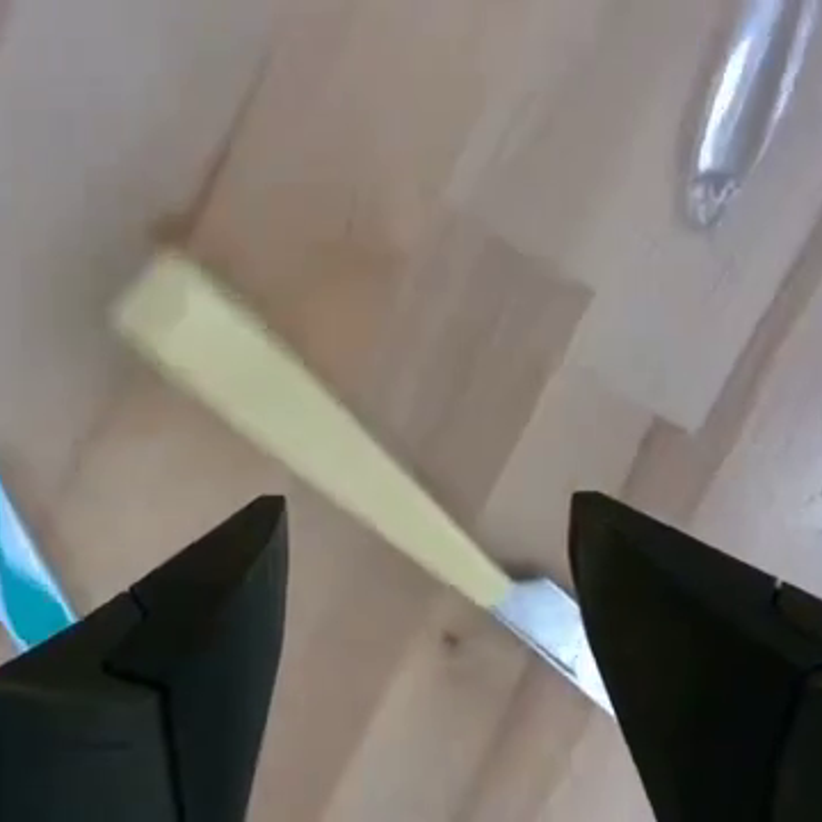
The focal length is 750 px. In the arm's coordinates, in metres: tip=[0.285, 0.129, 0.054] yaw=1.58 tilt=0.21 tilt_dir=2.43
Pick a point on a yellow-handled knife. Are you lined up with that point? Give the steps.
Yellow-handled knife: pixel (311, 434)
Going straight down, the gripper lands at: (382, 431)
Error right in the image ≈ -0.017 m
Error up in the image ≈ 0.000 m
Image right, in the arm's axes = (cos(yaw), sin(yaw)) = (cos(1.58), sin(1.58)) = (-0.009, 1.000)
Image up, in the arm's axes = (-sin(yaw), cos(yaw)) = (-1.000, -0.009)
Move = error right × image right + error up × image up = -0.017 × (-0.009, 1.000) + 0.000 × (-1.000, -0.009) = (0.000, -0.017) m
New position = tip + move = (0.285, 0.129) + (0.000, -0.017) = (0.285, 0.112) m
Length of the move = √(0.000² + (-0.017)²) = 0.017 m
Lined up (within 0.02 m)? 0.017 < 0.02, so yes
